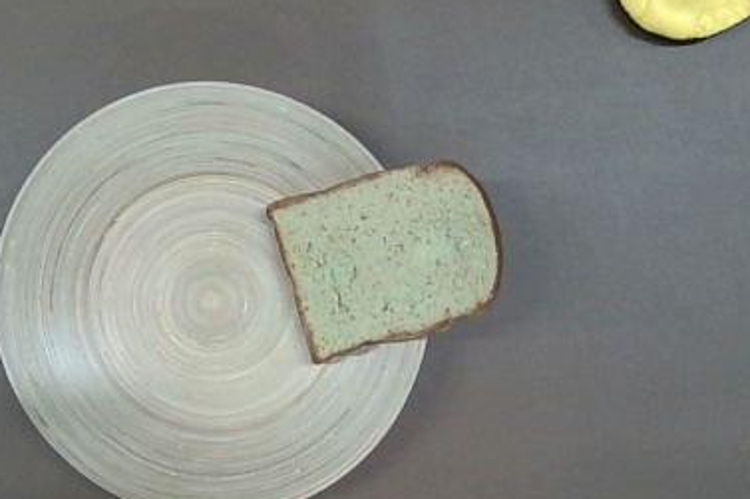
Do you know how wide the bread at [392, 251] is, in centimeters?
14.1 centimeters
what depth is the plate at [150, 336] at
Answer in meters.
0.566 meters
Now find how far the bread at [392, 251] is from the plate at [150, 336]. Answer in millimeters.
189 millimeters
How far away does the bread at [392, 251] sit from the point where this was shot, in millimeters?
501 millimeters
